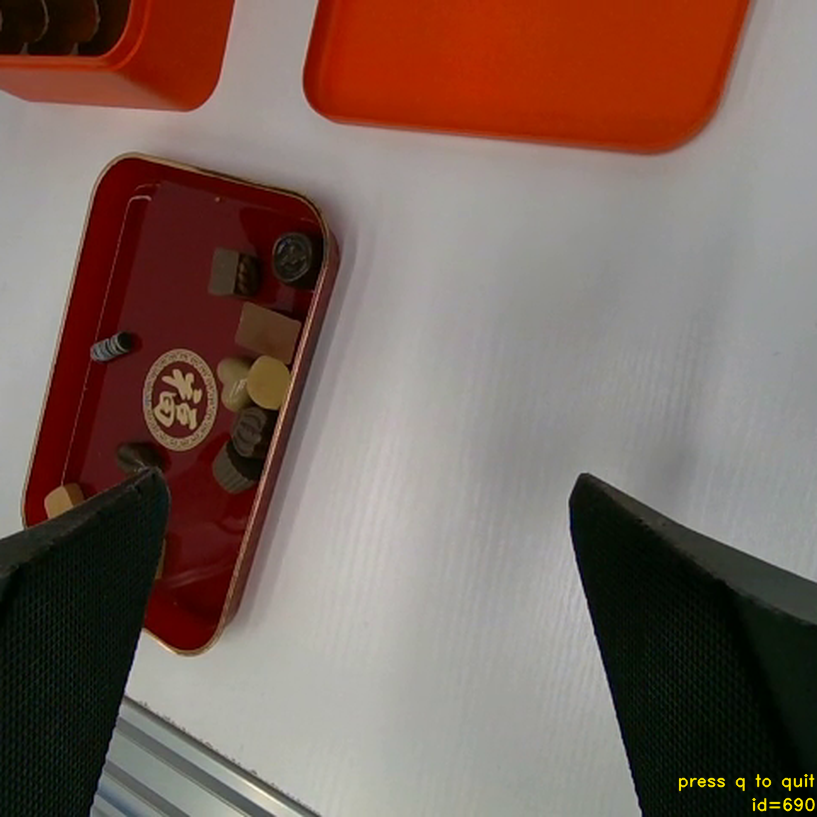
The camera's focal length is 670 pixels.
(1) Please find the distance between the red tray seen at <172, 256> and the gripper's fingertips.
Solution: Roughly 10.5 inches
